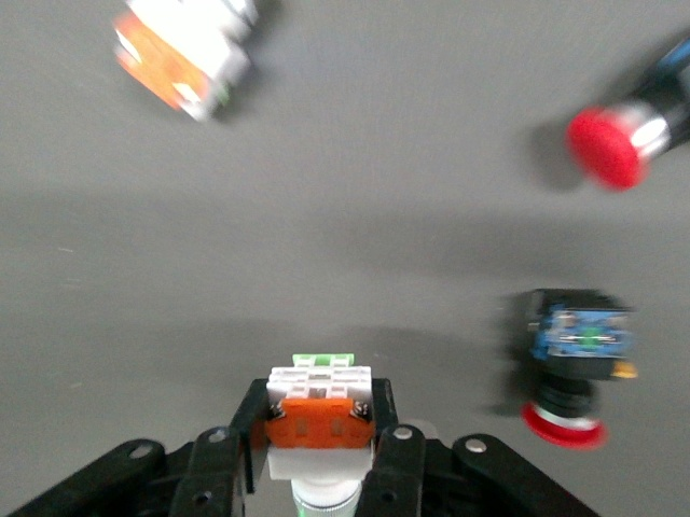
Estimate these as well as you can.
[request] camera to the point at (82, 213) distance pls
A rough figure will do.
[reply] 8 inches
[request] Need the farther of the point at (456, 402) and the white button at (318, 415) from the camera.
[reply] The point at (456, 402)
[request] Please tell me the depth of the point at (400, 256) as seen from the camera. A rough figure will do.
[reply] 8 inches
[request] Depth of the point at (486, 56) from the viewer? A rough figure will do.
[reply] 7 inches
